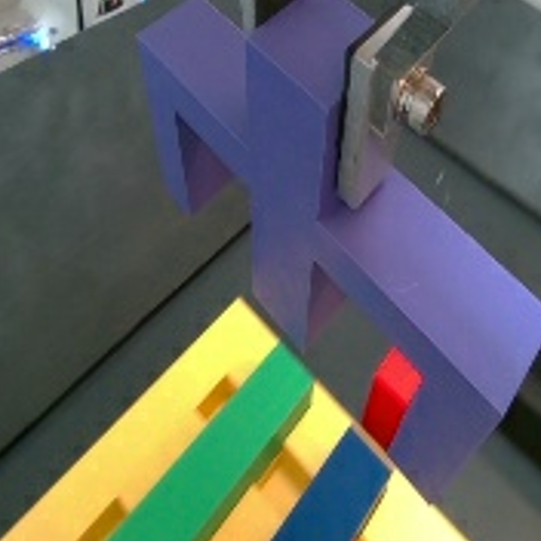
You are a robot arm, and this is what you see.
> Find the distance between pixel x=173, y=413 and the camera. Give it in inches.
14.8
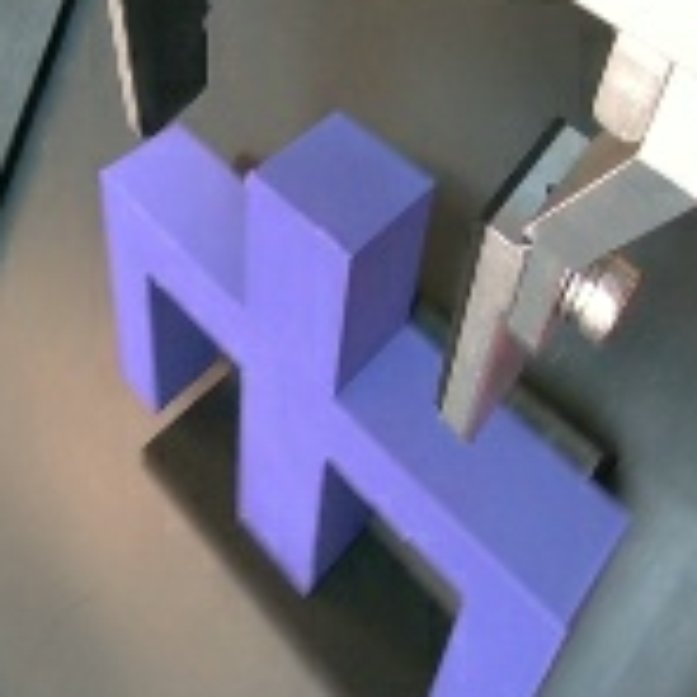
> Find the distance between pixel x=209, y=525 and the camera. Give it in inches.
9.1
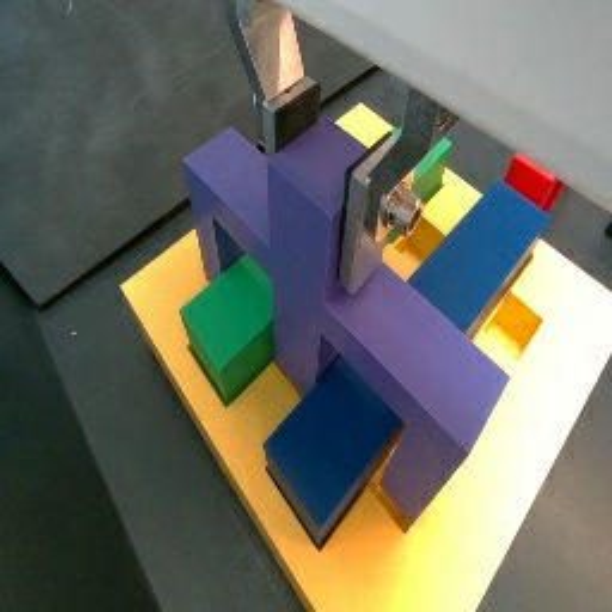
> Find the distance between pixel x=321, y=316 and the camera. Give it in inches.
5.9
